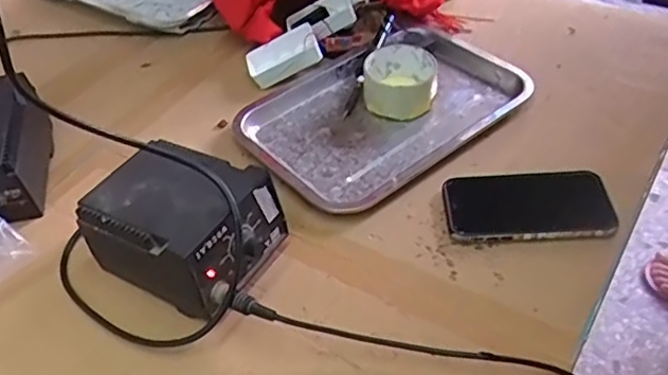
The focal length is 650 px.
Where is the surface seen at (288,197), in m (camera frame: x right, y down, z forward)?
(-0.045, 0.010, 0.642)

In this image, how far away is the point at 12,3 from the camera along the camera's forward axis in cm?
97.3

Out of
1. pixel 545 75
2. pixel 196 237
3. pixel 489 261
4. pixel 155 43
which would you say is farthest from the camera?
pixel 155 43

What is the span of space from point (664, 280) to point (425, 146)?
0.990 m

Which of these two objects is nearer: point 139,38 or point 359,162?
point 359,162

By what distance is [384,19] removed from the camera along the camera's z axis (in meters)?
0.817

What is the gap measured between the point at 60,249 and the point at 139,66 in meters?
0.322

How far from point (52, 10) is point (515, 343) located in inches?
31.59

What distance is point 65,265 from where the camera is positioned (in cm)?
60.6

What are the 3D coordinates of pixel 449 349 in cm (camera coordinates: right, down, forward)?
(9.3, 13.0, 52.2)

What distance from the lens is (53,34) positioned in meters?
0.898

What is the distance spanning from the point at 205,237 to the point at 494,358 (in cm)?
24.2

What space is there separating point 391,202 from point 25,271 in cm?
35.4

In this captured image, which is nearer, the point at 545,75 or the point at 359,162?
the point at 359,162

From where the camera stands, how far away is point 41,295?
1.933 feet

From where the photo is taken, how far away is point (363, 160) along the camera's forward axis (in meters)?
0.677

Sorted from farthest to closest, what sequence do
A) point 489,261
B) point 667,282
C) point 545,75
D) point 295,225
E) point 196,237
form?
point 667,282, point 545,75, point 295,225, point 489,261, point 196,237

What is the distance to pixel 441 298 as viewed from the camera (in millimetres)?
554

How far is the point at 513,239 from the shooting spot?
1.921ft

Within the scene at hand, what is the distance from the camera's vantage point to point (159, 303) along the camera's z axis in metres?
0.562

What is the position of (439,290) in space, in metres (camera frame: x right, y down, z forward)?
(0.092, 0.089, 0.560)

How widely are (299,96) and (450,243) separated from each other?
0.893 ft
